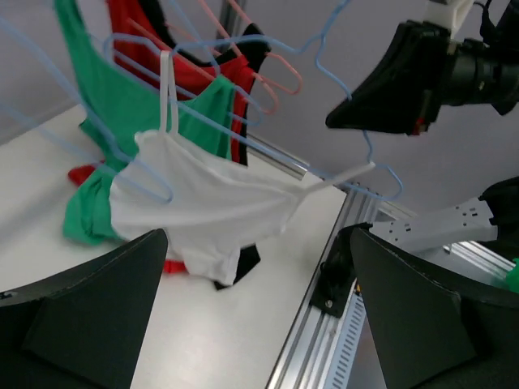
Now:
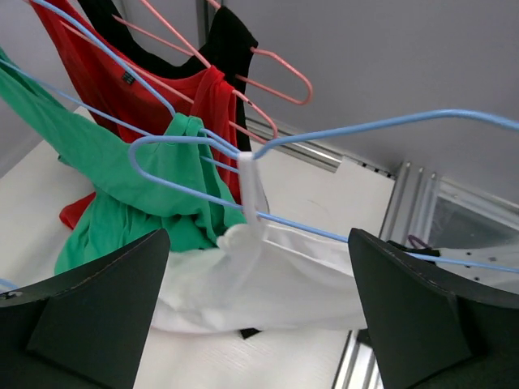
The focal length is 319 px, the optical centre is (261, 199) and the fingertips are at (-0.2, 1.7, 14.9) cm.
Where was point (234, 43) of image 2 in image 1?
[256, 46]
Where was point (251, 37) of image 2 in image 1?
[268, 44]
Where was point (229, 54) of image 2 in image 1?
[249, 54]
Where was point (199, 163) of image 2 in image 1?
[223, 113]
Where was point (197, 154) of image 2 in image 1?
[225, 105]
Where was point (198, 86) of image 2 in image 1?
[226, 70]
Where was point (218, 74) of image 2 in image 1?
[245, 61]
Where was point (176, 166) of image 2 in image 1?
[206, 112]
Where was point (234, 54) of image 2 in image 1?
[253, 54]
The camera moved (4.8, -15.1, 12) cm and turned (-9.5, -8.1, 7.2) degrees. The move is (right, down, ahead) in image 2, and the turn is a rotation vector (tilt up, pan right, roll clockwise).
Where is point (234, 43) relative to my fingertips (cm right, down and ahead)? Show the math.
In image 1: (256, 46)
Lens distortion: small
Corrected for the turn = (256, 46) rotated by (9.5, 8.1, -7.2) degrees = (278, -27)
Disparity in y = -27 − 43 = -70 px
Pixels from centre = -27 − 199 = -226 px
Depth = (focal length × move down − pixels from centre × move ahead) ÷ disparity = (319 × (-15.1) − (-226) × 12) ÷ (-70) = (-4816.9 − (-2712)) ÷ (-70) = -2104.9 ÷ (-70) = 30.1 cm
Right of the camera ≈ -2.5 cm
Down from the camera ≈ -14.9 cm
From the fingertips = (right, down, depth) − fingertips = (-2.5, -14.9, 30.1) − (-0.2, 1.7, 14.9) = (-2.3, -16.6, 15.2) cm
Between the fingers? no
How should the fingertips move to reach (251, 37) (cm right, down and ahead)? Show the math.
In image 1: (268, 44)
Lens distortion: small
Corrected for the turn = (268, 44) rotated by (9.5, 8.1, -7.2) degrees = (291, -32)
Disparity in y = -32 − 37 = -69 px
Pixels from centre = -32 − 199 = -231 px
Depth = (focal length × move down − pixels from centre × move ahead) ÷ disparity = (319 × (-15.1) − (-231) × 12) ÷ (-69) = (-4816.9 − (-2772)) ÷ (-69) = -2044.9 ÷ (-69) = 29.6 cm
Right of the camera = (x − centre x) × depth ÷ focal length = (251 − 261) × 29.6 ÷ 319 = -0.9 cm
Down from the camera = (y − centre y) × depth ÷ focal length = (37 − 199) × 29.6 ÷ 319 = -15.0 cm
From the fingertips = (right, down, depth) − fingertips = (-0.9, -15.0, 29.6) − (-0.2, 1.7, 14.9) = (-0.7, -16.7, 14.7) cm
Between the fingers? no
